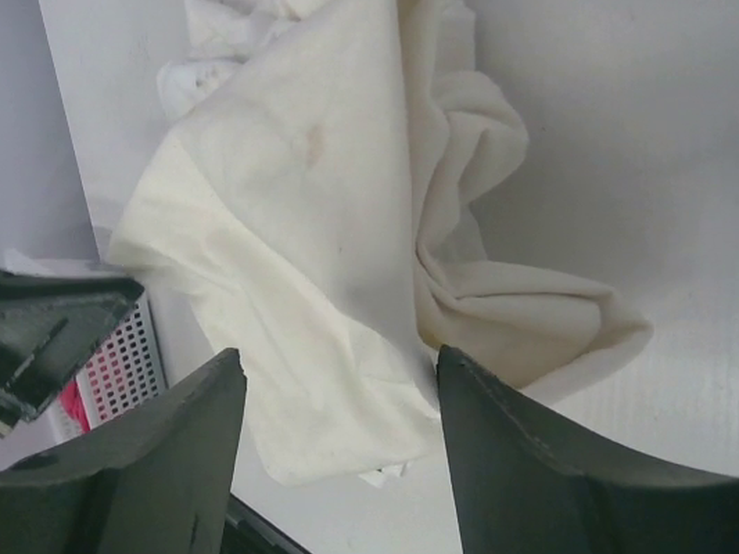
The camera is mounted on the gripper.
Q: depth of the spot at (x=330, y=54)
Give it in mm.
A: Approximately 191mm.
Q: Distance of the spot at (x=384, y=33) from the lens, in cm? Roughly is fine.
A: Approximately 18cm.
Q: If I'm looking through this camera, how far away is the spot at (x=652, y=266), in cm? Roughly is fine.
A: Approximately 22cm.
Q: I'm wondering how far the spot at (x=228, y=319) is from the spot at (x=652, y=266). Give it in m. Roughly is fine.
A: Approximately 0.22m.
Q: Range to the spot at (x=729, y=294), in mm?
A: Approximately 200mm.
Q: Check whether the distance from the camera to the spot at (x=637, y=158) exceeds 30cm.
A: No.
